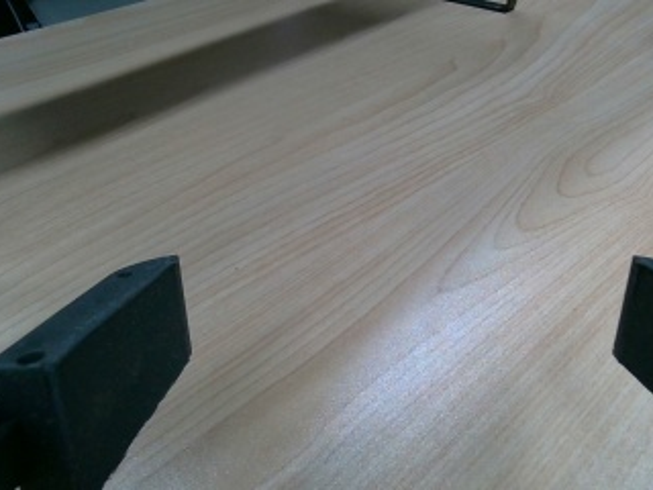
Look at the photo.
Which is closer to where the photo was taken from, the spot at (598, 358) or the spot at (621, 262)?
the spot at (598, 358)
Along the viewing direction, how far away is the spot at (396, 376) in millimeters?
approx. 178 mm
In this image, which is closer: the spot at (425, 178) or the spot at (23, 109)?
the spot at (425, 178)
